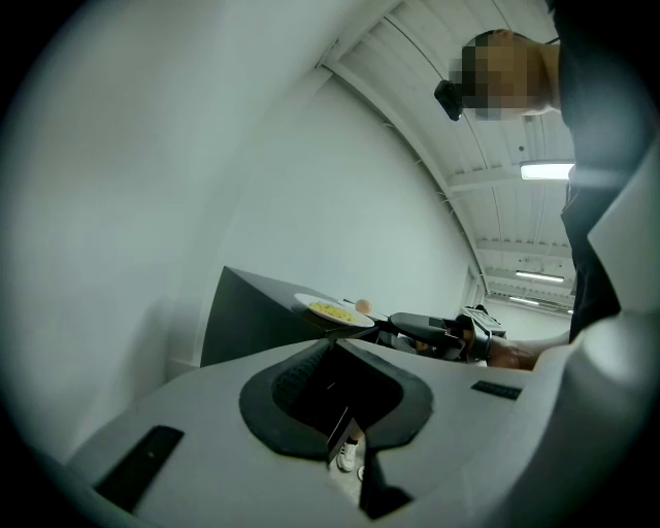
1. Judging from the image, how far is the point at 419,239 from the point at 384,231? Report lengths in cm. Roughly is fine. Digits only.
62
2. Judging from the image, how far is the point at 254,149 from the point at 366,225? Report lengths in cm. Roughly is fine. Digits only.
92
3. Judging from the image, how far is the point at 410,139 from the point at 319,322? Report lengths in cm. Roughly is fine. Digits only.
200
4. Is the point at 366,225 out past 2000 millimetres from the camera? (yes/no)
no
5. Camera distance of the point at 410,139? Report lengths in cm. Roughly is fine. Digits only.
131
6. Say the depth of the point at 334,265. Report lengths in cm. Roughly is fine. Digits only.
106
